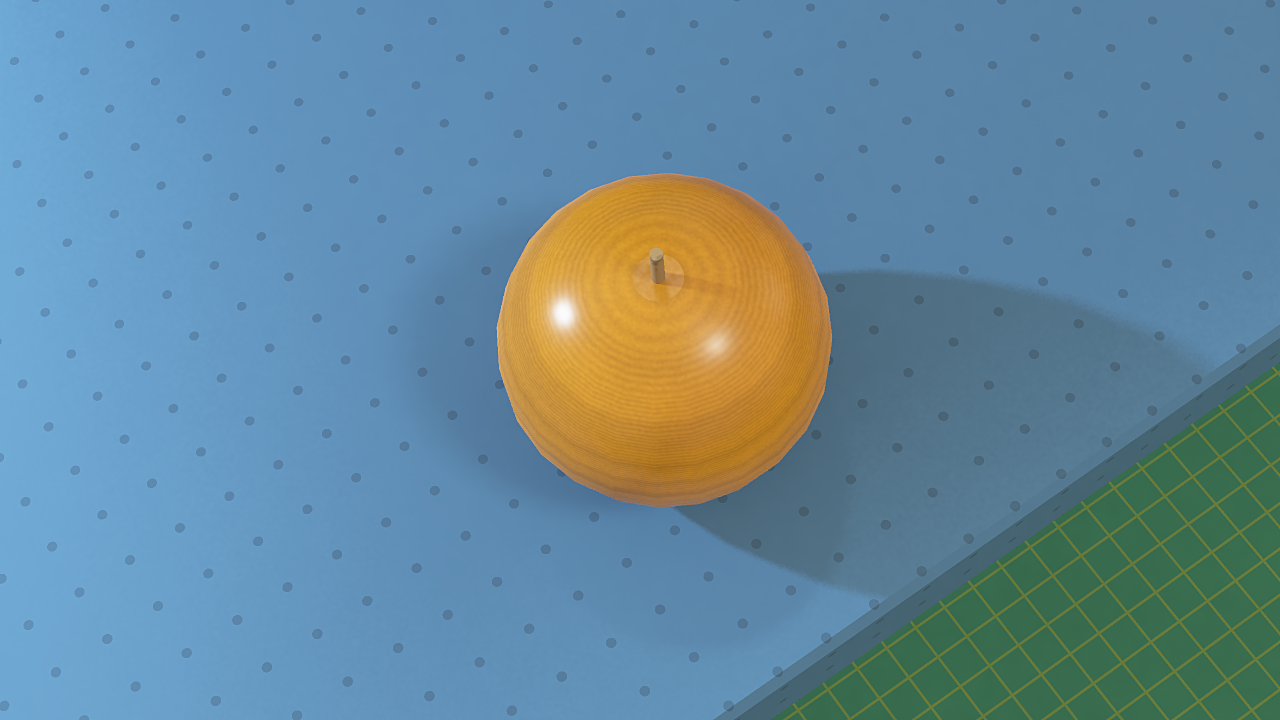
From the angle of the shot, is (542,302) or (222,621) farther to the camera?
(222,621)

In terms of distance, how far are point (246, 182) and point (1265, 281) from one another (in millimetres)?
219

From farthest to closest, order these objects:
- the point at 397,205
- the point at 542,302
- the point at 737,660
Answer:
the point at 397,205 > the point at 737,660 > the point at 542,302

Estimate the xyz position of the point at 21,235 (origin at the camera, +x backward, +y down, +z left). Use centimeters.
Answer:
(-44.1, -2.7, 13.5)

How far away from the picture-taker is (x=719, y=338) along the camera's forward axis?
0.36 metres

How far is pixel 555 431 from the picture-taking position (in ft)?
1.23

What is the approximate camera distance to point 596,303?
0.36 meters

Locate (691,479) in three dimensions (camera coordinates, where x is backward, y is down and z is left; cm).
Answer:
(-37.4, 2.2, -1.0)

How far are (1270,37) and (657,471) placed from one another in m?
0.18

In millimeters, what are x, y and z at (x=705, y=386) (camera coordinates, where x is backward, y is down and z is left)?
(-362, 5, -12)

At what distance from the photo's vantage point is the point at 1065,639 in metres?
1.05

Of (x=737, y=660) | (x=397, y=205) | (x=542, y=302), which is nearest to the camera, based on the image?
(x=542, y=302)

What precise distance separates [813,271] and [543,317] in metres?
0.05

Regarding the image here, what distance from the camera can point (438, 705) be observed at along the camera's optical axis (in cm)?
39.8

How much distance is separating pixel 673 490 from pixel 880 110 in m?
0.11

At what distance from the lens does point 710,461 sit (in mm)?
370

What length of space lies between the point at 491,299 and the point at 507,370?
0.167ft

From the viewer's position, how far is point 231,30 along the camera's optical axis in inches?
18.01

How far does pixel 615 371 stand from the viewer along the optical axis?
1.190 feet

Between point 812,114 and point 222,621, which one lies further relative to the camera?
point 812,114

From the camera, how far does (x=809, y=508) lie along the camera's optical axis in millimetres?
409

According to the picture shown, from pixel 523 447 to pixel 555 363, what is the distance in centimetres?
5.3
